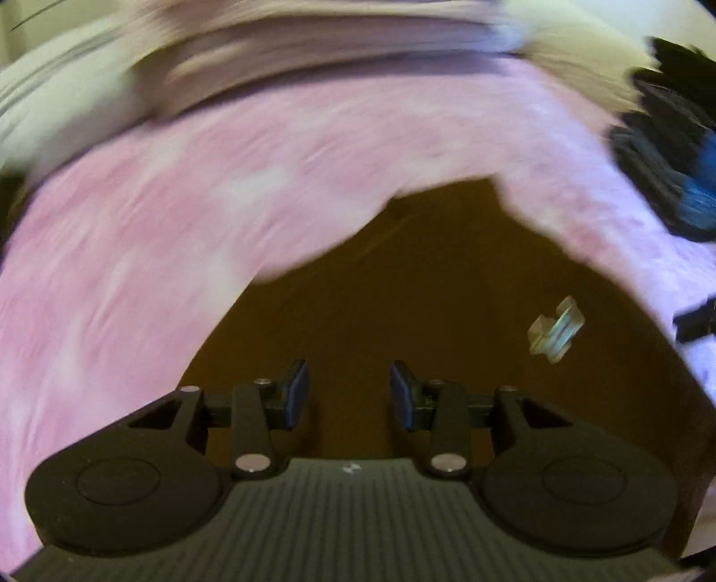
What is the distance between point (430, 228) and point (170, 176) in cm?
28.0

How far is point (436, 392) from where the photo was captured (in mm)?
102

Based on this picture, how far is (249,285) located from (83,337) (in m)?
0.160

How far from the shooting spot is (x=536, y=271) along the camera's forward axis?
279 millimetres

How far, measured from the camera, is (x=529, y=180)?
0.372 metres

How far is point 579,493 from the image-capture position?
4.4 centimetres

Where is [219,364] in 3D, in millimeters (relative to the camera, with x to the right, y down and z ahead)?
(-91, 51, 210)

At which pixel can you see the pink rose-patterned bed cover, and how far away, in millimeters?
(179, 215), 283 millimeters

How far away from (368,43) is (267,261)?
45.3 centimetres

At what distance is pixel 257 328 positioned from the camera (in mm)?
230

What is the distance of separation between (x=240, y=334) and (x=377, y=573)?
20.9cm

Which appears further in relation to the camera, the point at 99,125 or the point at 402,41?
the point at 402,41

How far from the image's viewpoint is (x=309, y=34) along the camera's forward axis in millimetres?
380

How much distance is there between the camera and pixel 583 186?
39.5 centimetres

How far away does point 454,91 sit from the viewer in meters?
0.490

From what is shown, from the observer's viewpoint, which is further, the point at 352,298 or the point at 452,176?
the point at 452,176

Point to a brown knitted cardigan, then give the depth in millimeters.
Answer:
(425, 287), 262 millimeters

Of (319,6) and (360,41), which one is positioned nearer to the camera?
(319,6)

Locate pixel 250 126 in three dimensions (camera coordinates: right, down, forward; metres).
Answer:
(-0.126, -0.204, 0.365)
